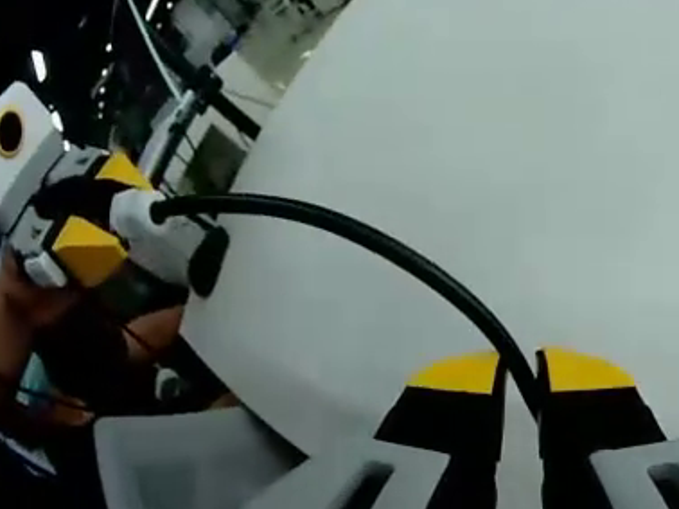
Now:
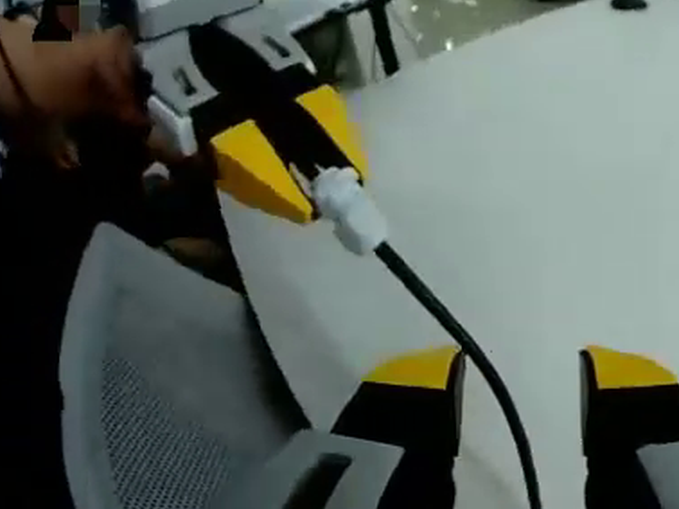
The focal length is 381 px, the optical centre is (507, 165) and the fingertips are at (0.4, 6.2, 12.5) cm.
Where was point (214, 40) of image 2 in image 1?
[48, 193]
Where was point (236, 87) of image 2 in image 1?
[62, 206]
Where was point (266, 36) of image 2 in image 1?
[77, 161]
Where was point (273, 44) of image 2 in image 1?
[81, 161]
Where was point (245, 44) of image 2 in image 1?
[66, 178]
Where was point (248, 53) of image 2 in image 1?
[68, 180]
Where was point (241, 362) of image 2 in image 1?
[267, 465]
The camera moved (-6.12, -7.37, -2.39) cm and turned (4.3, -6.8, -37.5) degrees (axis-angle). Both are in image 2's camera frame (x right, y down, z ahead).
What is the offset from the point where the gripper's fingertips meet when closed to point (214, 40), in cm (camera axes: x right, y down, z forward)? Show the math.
In image 1: (48, 193)
Lens distortion: too large to triangulate
Depth by eye ≈ 15.0 cm
Right of the camera ≈ -15.6 cm
Down from the camera ≈ -6.7 cm
From the fingertips = (right, down, depth) − fingertips = (-15.6, -6.7, 15.0) − (0.4, 6.2, 12.5) = (-16.0, -12.9, 2.5) cm
If I closed now, would that point be between the fingertips? no
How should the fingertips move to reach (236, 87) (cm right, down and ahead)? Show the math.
In image 1: (62, 206)
Lens distortion: too large to triangulate
Depth by eye ≈ 16.2 cm
Right of the camera ≈ -14.4 cm
Down from the camera ≈ -4.2 cm
From the fingertips = (right, down, depth) − fingertips = (-14.4, -4.2, 16.2) − (0.4, 6.2, 12.5) = (-14.8, -10.4, 3.7) cm
If I closed now, would that point be between the fingertips? no
